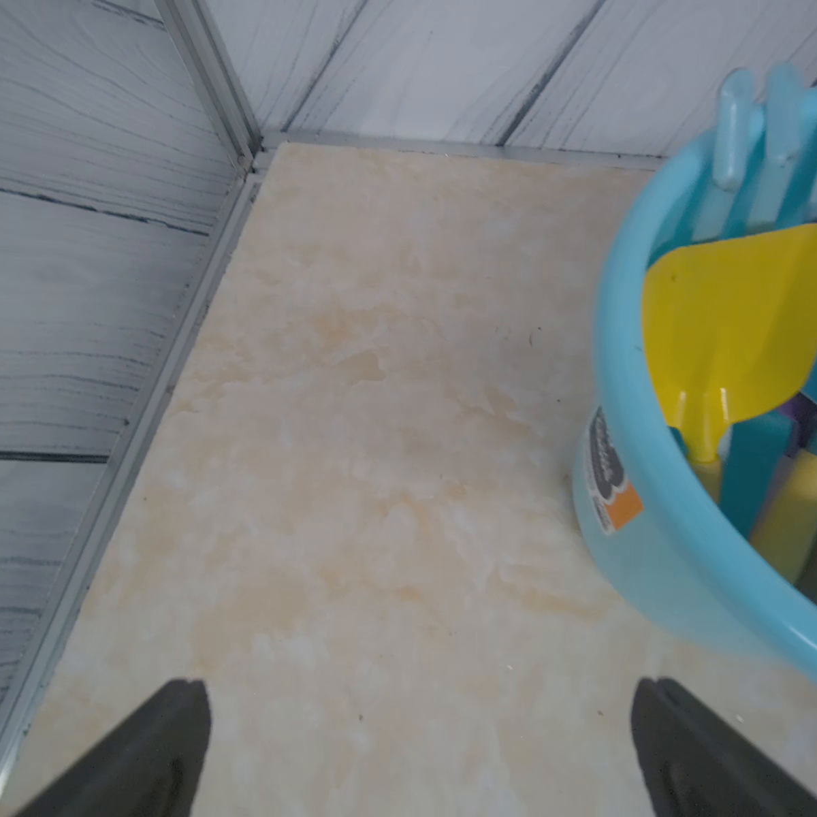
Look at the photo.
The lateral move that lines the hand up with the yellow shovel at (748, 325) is 5 in right.
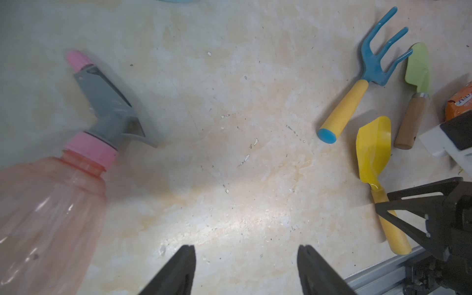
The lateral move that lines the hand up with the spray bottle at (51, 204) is 5 in left.
